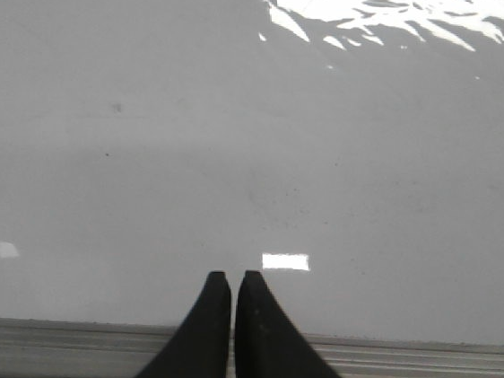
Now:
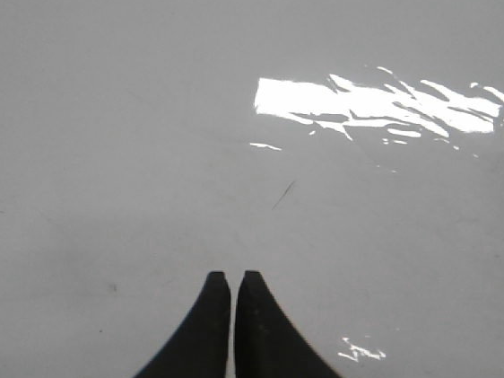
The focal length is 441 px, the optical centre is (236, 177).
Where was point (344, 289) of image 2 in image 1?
[393, 101]
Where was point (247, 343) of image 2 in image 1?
on the gripper
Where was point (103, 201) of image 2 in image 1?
[96, 10]
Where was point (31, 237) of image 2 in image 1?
[16, 54]
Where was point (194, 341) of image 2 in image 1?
on the gripper
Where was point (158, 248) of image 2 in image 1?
[166, 63]
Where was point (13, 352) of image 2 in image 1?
[8, 180]
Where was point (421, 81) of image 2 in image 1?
out of view
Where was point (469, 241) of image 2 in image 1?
out of view
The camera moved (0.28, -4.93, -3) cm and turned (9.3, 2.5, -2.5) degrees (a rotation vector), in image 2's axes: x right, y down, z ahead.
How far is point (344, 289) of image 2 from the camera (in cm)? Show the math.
Match in image 1: (393, 101)
Lens distortion: small
Corrected for the turn = (393, 101) rotated by (-9.3, -2.5, 2.5) degrees = (371, 180)
Parallax in y = 180 - 289 = -109 px
Pixels from centre = 180 - 177 = 3 px
Depth = (focal length * move down - pixels from centre * move ahead) / parallax = (441 * (-4.93) - 3 * (-3)) / (-109) = (-2174.13 - (-9)) / (-109) = -2165.13 / (-109) = 19.9 cm
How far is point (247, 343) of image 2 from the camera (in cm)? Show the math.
Match in image 1: it moves with the camera, so can't triangulate
Depth ~ 8.5 cm
